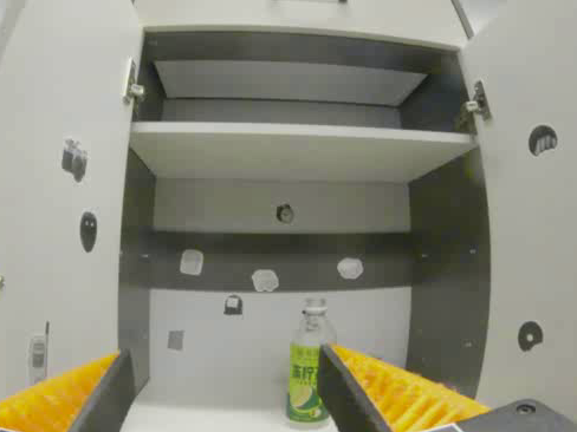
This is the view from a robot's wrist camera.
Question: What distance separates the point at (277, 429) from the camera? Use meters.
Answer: 0.441 metres

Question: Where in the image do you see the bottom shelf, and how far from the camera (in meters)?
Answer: (208, 430), 0.424 metres

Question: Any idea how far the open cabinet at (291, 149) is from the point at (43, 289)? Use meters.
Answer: 0.377 metres

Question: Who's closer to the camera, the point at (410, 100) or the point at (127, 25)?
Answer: the point at (127, 25)

